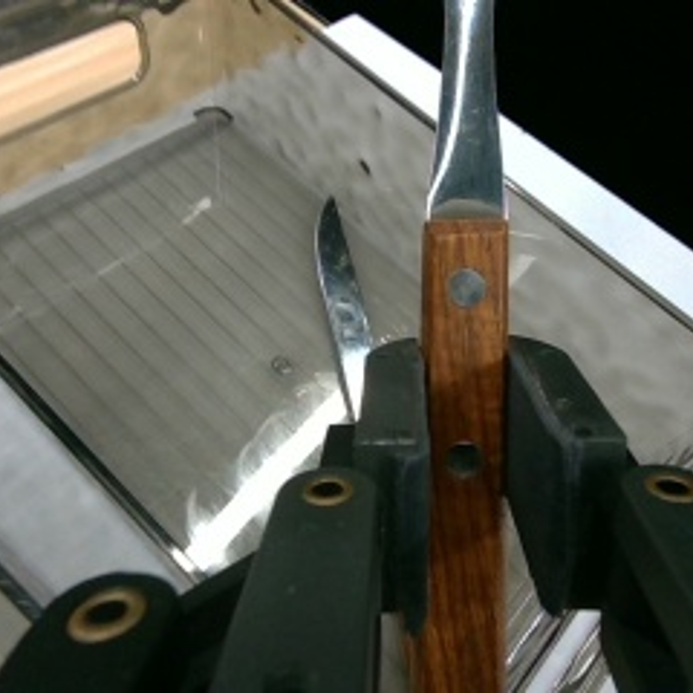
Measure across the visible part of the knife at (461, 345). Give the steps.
Real size ≈ 1.3 cm
Edges: (418, 345), (505, 347)
Apparent size = √((505 − 418)² + (347 − 345)²) = 87 px
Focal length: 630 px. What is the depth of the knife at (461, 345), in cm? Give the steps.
Depth = focal length × real size ÷ apparent size = 630 × 1.3 ÷ 87 = 9.4 cm
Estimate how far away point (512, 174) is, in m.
0.324
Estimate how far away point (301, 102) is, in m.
0.262
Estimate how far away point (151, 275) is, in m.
0.251
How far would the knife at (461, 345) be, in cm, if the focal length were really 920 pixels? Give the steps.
Depth = focal length × real size ÷ apparent size = 920 × 1.3 ÷ 87 = 13.7 cm
